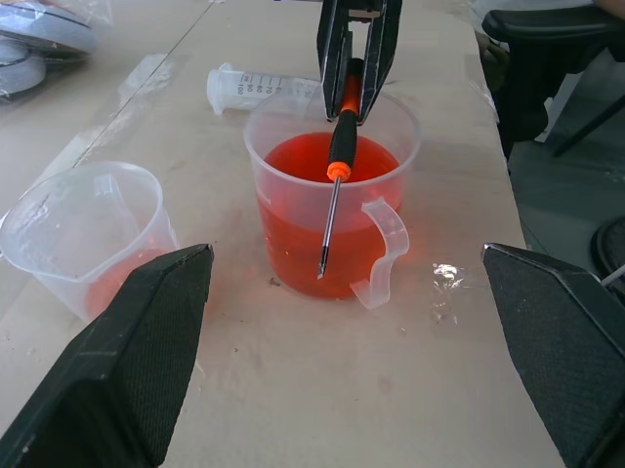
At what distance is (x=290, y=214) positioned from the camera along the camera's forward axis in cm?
19.5

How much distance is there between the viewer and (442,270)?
0.859 feet

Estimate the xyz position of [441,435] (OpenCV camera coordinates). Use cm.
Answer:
(6.7, 10.4, 19.4)

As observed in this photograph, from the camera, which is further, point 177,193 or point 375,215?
point 177,193

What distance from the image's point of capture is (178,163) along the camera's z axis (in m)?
0.342

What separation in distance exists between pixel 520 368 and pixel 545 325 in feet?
0.047

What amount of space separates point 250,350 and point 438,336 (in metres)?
0.112

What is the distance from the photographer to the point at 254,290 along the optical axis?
10.03 inches

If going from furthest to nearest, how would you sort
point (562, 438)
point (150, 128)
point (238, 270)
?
point (150, 128) → point (238, 270) → point (562, 438)

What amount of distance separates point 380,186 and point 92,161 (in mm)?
285

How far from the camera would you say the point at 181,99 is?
40.9cm

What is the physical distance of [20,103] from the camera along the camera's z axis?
40.3 centimetres

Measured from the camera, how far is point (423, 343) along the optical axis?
227 mm

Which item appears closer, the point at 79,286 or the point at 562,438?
the point at 562,438

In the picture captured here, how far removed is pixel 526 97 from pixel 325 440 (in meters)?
0.912

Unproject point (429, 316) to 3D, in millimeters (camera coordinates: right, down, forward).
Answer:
(74, 52, 239)

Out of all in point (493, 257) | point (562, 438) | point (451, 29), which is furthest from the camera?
point (451, 29)

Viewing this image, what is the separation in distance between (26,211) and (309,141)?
0.165 meters

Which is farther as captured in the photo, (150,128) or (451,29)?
(451,29)

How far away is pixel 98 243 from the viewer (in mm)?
231

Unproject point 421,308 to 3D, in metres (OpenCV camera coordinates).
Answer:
(0.070, 0.048, 0.243)

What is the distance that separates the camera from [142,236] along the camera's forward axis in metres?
0.190

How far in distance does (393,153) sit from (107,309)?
18.6 centimetres
